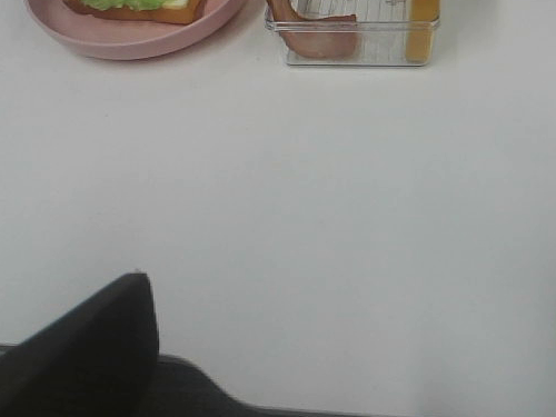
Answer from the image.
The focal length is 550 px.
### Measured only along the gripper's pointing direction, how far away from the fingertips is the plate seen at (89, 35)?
Looks like 0.388m.

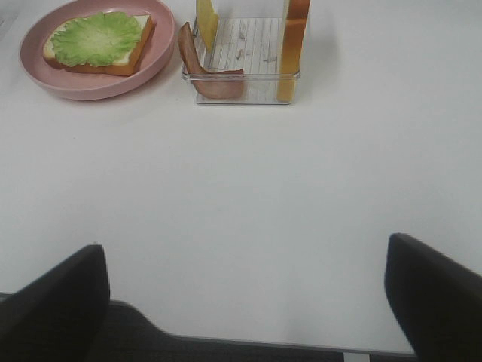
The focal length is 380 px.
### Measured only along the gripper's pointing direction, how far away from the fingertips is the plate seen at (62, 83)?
Looks like 0.388m.

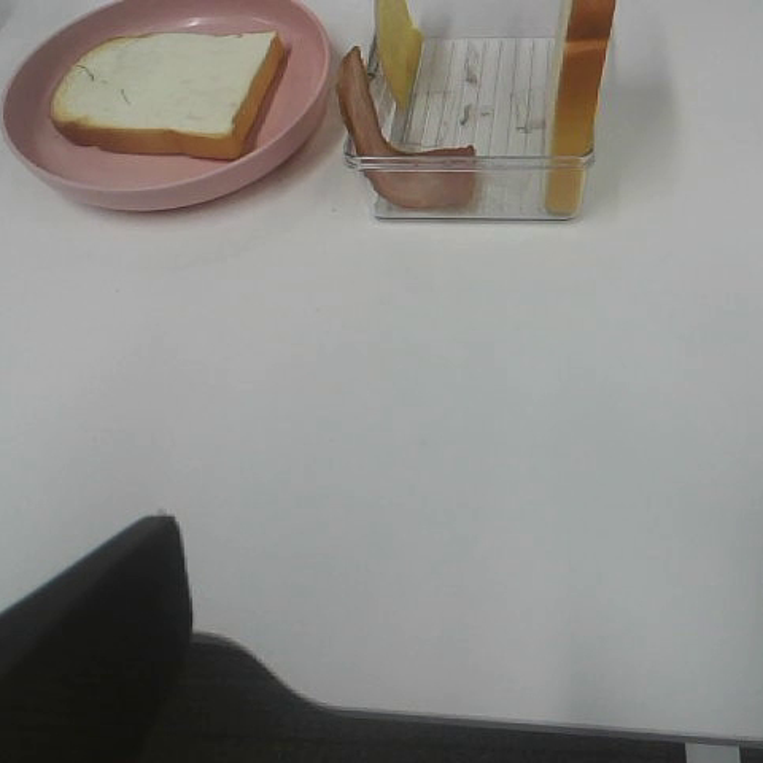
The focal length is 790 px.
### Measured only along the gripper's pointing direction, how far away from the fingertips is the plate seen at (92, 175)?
Looks like 0.388m.

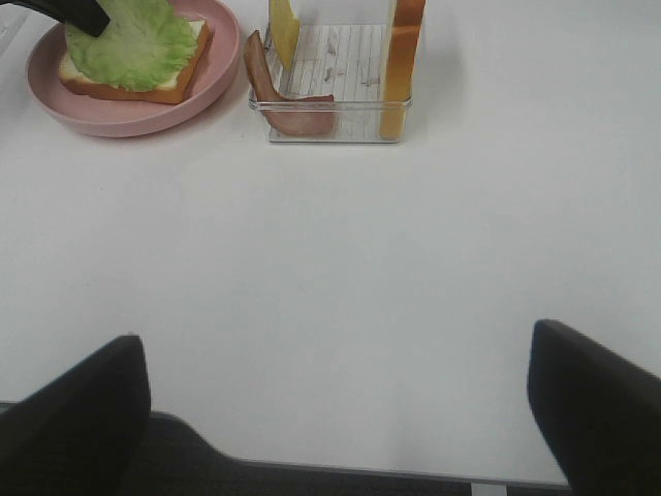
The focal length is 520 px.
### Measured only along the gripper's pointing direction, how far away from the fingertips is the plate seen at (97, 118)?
Looks like 0.384m.

